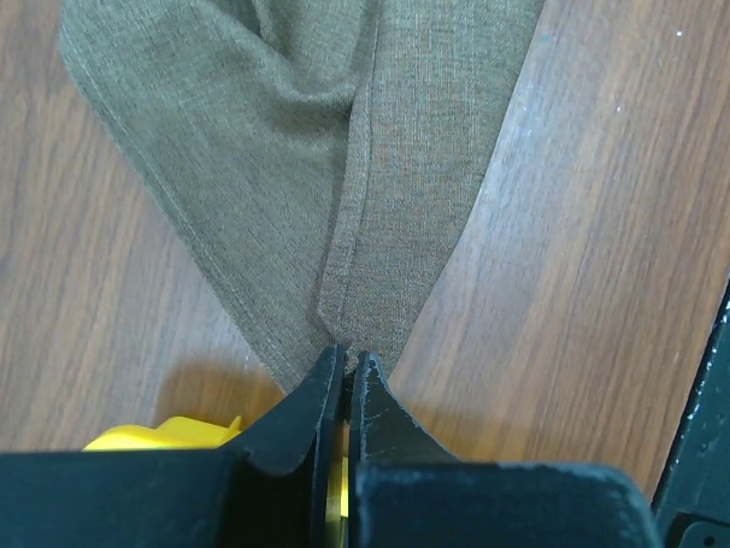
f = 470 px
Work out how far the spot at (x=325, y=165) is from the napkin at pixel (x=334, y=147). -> approx. 0.9 cm
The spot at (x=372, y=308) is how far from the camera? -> approx. 20.9 cm
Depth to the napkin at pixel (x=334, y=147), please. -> approx. 22.1 cm
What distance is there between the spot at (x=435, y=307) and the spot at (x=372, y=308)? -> approx. 4.7 cm
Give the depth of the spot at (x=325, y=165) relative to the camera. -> approx. 22.1 cm
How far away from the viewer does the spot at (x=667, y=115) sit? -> approx. 24.0 cm
